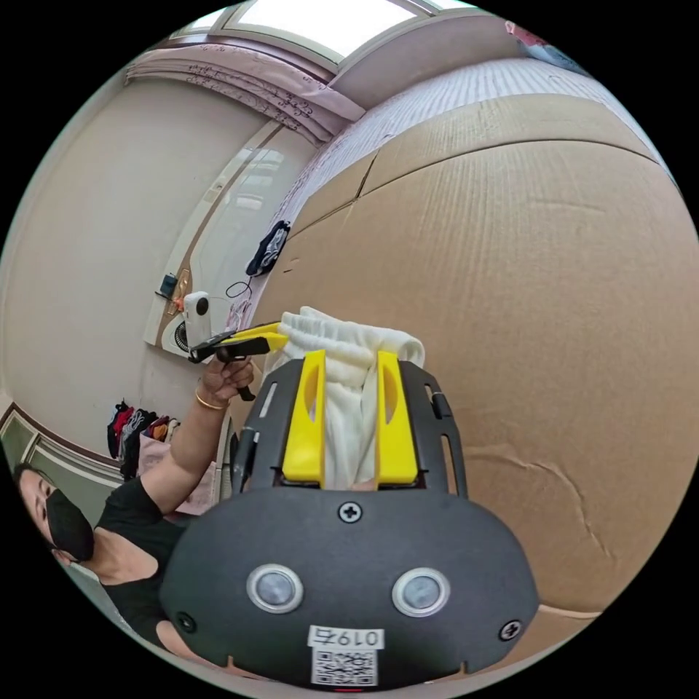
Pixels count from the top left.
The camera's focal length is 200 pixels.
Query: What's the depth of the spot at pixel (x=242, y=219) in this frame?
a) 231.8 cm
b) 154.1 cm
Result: a
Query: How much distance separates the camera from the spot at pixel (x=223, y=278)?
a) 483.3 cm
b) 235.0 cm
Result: b
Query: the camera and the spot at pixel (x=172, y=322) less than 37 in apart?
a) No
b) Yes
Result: a
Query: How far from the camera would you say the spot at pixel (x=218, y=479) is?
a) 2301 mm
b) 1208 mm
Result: a
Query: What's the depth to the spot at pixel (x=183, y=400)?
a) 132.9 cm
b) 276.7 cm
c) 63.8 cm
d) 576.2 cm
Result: b
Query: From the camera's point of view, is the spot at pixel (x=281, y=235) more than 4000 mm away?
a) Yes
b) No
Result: b
